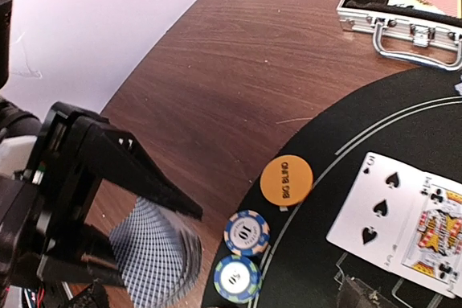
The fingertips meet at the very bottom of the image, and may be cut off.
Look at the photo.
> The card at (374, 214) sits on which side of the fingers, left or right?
Right, that's it.
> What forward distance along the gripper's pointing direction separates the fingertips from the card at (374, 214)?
Estimated 3.6 in.
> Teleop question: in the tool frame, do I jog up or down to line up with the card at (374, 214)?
The gripper should go down.
